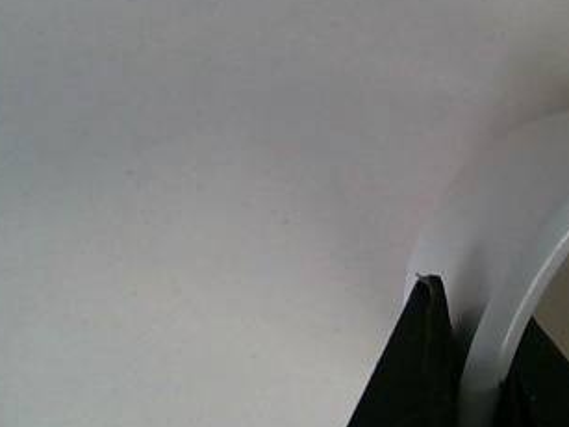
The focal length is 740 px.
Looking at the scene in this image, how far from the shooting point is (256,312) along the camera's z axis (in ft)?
0.59

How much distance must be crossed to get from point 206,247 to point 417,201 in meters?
0.05

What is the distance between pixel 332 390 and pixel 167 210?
0.191ft

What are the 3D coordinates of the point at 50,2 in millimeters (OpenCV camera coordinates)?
(-55, -50, 181)

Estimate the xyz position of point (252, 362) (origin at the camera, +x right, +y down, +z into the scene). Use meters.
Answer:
(-0.007, 0.035, 0.182)

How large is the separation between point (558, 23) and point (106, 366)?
136mm

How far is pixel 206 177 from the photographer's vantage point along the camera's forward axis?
18.1cm

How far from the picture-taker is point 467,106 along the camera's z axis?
174 mm

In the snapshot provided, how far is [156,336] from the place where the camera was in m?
0.18

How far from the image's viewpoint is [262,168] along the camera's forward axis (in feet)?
0.59

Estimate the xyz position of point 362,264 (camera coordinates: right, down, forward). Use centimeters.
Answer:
(1.9, 1.2, 17.9)

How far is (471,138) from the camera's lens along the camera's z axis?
0.573 feet

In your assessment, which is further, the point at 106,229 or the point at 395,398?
the point at 106,229

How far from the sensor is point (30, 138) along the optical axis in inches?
7.22

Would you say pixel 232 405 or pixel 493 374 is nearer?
pixel 493 374

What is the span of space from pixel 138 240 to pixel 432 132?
75 millimetres

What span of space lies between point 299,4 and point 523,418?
128mm

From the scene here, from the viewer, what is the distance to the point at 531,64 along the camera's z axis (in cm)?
17.3

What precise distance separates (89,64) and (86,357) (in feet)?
0.23

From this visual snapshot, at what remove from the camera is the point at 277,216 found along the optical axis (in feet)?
0.59

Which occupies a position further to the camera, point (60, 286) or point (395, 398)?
point (60, 286)
